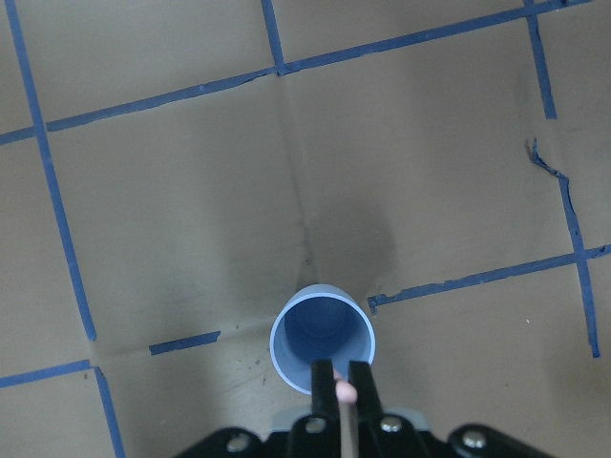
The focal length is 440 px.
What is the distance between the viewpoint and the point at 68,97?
1.410 ft

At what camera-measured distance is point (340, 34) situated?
1.374ft

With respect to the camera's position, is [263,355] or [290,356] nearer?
[290,356]

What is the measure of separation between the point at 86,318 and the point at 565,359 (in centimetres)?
47.4

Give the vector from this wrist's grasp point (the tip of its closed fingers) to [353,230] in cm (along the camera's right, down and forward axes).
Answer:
(3.0, -5.6, 26.8)

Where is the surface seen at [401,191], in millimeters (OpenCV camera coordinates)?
(87, -33, 424)

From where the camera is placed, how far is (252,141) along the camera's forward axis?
0.427m

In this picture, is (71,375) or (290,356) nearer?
(290,356)

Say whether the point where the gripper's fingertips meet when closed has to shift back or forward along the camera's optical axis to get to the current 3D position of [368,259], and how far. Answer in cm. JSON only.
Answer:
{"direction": "forward", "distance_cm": 26.9}

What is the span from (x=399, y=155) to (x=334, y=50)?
0.117 meters

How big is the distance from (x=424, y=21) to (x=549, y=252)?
25.0 cm

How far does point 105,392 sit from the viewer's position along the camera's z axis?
445 millimetres

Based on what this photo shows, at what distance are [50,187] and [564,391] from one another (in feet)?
1.786

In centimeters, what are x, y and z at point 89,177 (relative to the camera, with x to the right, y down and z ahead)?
(-21.8, -4.7, 43.4)

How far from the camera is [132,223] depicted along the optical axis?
0.435 metres

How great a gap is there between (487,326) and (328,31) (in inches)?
12.68

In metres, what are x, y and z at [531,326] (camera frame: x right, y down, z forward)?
(0.213, 0.098, 0.427)

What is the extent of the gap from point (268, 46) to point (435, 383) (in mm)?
365

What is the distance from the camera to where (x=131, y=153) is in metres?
0.431

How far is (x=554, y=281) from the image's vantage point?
42.4 cm

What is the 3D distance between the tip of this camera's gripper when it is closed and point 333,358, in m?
0.238

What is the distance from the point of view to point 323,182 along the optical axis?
1.399ft

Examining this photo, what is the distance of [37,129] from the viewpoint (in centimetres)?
43.2

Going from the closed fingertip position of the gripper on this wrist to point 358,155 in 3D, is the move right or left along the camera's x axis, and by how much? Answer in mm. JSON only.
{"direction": "right", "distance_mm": 35}
